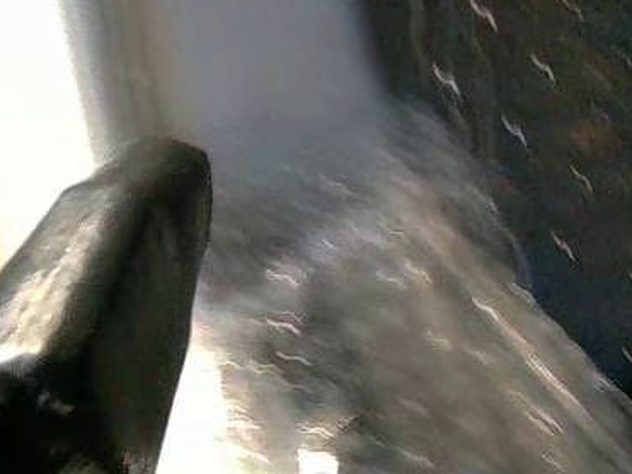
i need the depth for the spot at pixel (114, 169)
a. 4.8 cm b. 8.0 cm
b

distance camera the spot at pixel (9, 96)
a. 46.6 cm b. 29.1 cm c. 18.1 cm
c

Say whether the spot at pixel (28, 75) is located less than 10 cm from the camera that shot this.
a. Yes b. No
b

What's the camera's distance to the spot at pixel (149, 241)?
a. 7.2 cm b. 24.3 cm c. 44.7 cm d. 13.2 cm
a

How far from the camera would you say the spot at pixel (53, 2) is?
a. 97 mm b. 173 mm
b

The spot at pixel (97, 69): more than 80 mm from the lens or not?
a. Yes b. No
a

